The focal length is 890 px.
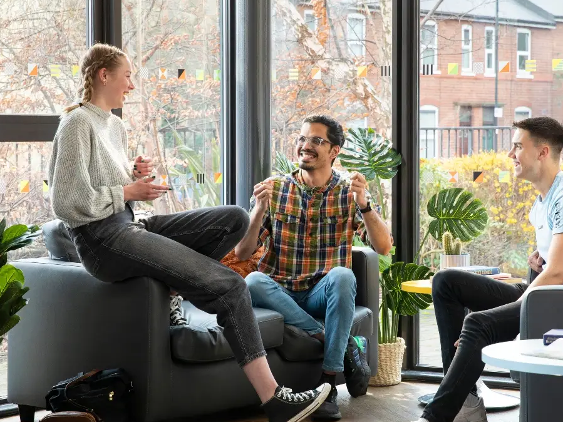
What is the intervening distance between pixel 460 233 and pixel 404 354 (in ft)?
2.51

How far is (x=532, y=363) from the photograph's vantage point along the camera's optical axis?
7.64 feet

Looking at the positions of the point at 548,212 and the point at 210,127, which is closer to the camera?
the point at 548,212

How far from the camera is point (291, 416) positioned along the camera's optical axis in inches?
131

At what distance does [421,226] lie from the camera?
15.5ft

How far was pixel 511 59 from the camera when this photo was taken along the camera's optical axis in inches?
176

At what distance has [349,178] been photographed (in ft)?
13.5

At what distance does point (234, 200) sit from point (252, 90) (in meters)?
0.62

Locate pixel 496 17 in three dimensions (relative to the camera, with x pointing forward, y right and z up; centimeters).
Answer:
(448, 108, 97)

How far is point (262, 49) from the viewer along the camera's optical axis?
4.88 metres

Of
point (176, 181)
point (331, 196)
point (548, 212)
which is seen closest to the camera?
point (548, 212)

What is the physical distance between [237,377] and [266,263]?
24.1 inches

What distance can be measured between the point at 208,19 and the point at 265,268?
1.61m

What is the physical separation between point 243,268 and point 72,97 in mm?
1158

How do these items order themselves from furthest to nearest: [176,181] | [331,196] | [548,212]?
[176,181] → [331,196] → [548,212]

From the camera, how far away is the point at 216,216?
3538 millimetres

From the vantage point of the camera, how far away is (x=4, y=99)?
4.07 metres

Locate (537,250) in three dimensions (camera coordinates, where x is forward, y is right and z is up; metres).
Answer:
(3.46, 0.99, -0.15)

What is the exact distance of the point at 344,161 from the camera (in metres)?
4.63

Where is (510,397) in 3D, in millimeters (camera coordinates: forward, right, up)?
(4070, 1046, -856)

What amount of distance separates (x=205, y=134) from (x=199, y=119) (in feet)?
0.29

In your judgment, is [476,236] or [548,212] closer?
[548,212]
